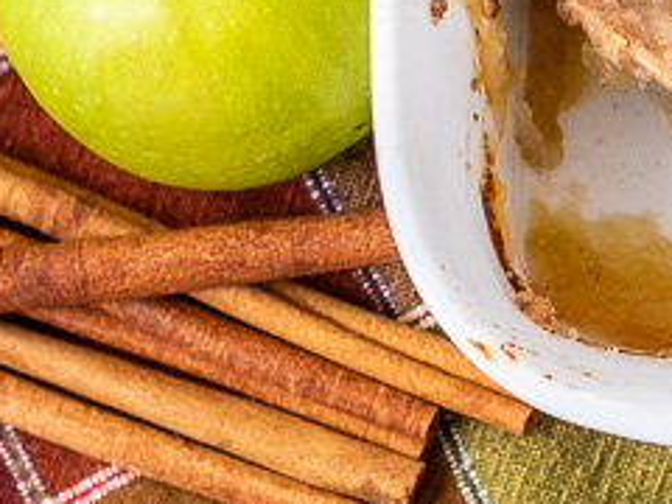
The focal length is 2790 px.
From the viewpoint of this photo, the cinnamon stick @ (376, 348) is nineteen inches away.
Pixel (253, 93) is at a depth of seventeen inches.
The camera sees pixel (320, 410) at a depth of eighteen inches.
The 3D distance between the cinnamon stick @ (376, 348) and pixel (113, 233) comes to two inches.
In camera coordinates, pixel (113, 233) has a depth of eighteen inches.
